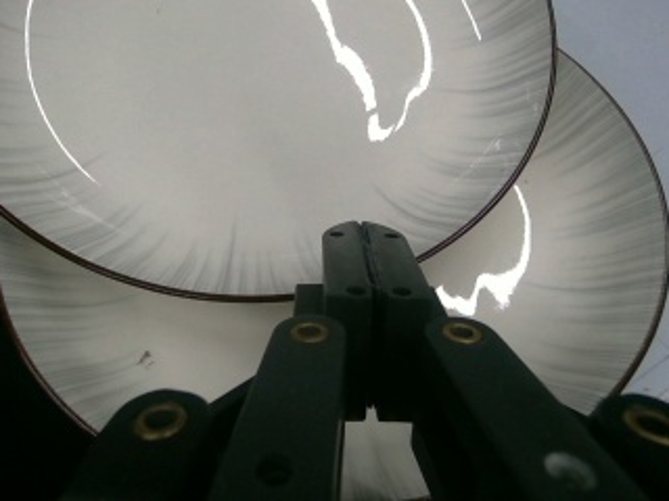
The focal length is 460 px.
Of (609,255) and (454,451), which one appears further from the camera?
(609,255)

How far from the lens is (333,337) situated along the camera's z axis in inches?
2.59

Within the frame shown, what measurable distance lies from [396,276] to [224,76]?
0.425 ft

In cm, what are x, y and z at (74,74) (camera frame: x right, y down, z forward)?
(-8.6, -5.9, 14.8)

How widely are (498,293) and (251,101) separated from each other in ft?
0.374

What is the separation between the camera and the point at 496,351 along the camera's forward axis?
0.063 meters

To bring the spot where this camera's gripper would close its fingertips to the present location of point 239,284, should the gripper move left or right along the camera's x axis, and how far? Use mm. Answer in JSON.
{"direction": "left", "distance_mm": 34}

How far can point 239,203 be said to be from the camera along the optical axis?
0.521ft

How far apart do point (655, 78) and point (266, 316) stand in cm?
21.4

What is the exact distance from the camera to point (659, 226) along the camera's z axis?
0.120m

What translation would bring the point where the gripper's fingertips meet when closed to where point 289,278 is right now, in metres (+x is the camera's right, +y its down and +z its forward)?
(-0.020, 0.002, 0.028)

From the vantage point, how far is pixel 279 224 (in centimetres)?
15.6

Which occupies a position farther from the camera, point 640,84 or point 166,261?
point 640,84

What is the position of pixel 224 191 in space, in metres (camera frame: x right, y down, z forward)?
(-0.039, -0.021, 0.160)

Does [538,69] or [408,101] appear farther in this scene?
[408,101]

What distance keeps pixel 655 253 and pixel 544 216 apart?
0.114 feet

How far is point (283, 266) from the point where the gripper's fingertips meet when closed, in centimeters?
3.9

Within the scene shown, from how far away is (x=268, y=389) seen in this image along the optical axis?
0.182 ft

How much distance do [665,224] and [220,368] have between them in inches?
4.82

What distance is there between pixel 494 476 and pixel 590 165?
0.125m

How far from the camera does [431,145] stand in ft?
0.552

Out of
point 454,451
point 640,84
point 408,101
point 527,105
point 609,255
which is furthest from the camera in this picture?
point 640,84

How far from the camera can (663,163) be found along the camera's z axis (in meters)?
0.186

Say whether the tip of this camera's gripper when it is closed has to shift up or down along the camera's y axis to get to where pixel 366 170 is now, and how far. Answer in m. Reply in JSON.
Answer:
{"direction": "up", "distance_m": 0.036}

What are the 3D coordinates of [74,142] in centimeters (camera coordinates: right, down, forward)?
(-8.3, -3.4, 14.2)

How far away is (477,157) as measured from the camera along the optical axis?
0.155 meters

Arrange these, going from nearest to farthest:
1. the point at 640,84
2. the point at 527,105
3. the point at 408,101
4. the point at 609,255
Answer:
the point at 609,255 → the point at 527,105 → the point at 408,101 → the point at 640,84
